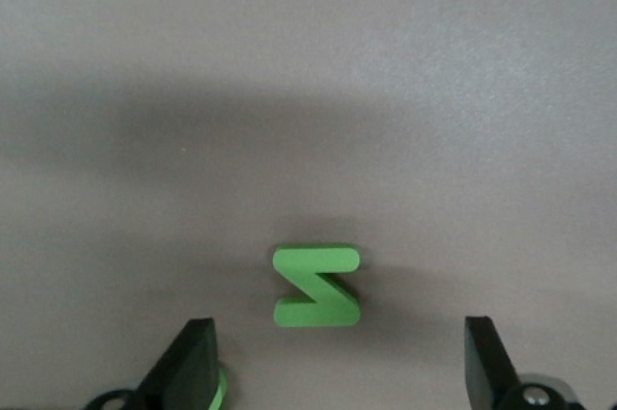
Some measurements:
(1) left/right distance from the fingertips to the green zigzag letter
Reply in plain English.
Solution: 0.011 m left, more or less.
(2) what's the forward distance to the green zigzag letter from the fingertips along the tool axis
Reply in plain English.
Solution: 0.034 m.
